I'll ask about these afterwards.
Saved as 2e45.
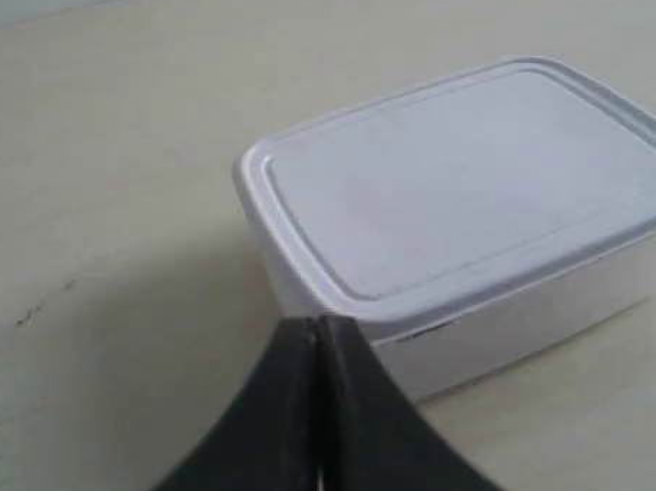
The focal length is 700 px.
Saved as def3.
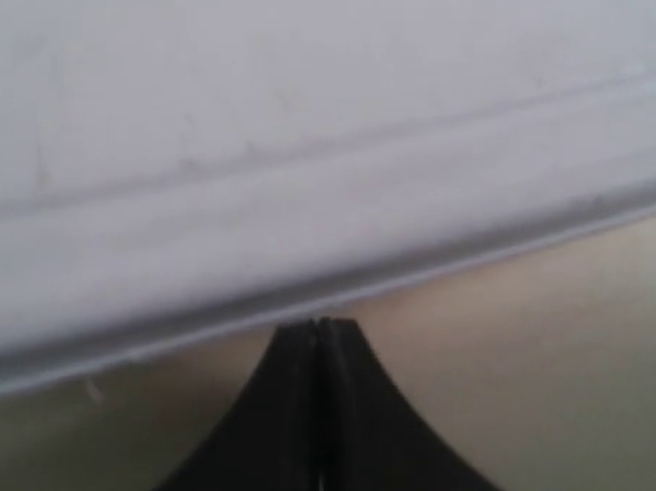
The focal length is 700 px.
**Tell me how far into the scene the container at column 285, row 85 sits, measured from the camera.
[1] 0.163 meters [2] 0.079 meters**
1

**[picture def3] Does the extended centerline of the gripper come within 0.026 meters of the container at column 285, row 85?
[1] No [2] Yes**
1

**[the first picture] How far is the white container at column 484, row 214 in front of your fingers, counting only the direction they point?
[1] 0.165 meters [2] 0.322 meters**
1

